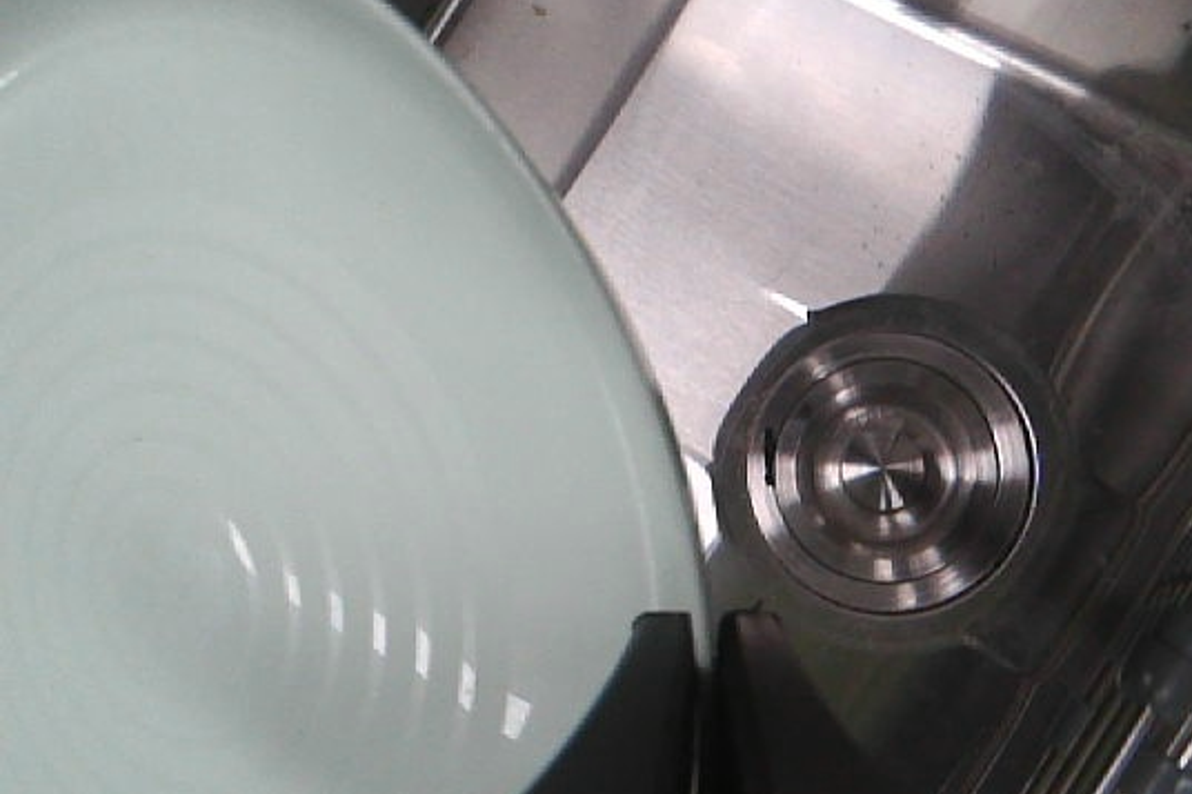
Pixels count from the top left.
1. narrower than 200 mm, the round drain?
yes
